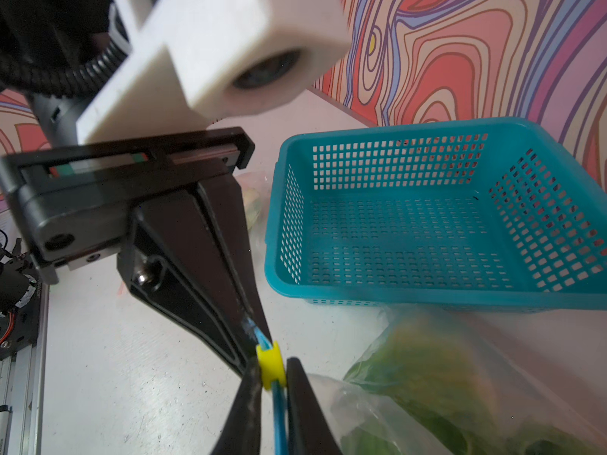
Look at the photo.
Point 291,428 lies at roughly 7.0 centimeters from the camera.
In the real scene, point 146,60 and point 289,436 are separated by 10.2 centimeters, point to point.
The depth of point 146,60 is 5.6 centimeters.
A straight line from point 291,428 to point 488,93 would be 51.2 centimeters long.
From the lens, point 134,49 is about 5.7 centimeters away.
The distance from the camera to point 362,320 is 35.1 centimeters.
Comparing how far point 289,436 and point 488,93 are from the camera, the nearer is point 289,436.
